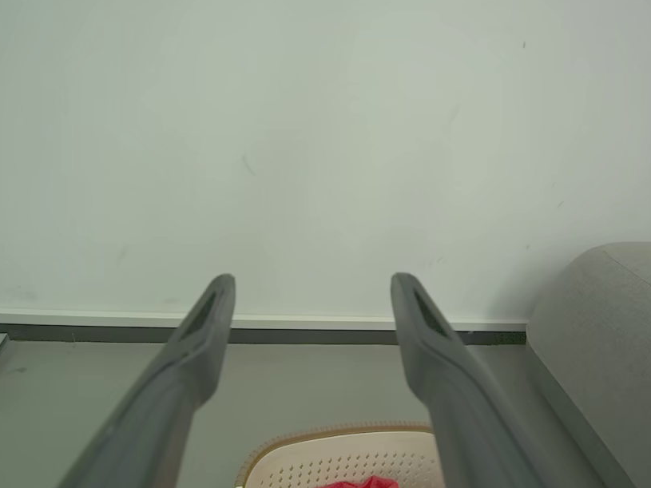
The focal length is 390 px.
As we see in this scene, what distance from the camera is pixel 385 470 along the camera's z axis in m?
0.51

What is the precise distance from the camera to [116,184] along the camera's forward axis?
21.56 inches

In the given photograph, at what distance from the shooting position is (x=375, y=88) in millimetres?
561

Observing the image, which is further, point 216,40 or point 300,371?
point 300,371

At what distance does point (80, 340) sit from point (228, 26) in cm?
56.4

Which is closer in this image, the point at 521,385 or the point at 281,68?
the point at 281,68

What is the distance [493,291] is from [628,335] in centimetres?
27.8

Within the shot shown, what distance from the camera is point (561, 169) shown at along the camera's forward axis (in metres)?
0.69

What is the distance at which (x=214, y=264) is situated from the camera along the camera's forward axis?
2.125 feet

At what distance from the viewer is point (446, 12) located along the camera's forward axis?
1.738 ft

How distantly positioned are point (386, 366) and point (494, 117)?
476mm

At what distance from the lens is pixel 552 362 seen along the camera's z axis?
0.67 m

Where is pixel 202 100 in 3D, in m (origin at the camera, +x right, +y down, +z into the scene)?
(-0.166, -0.193, 0.519)

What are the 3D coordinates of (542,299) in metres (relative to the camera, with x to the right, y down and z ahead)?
(0.387, 0.101, 0.708)

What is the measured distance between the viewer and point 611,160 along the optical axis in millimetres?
707

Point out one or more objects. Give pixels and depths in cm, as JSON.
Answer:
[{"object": "basket", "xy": [308, 470], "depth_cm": 47.1}]

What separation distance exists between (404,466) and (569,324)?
0.36 meters
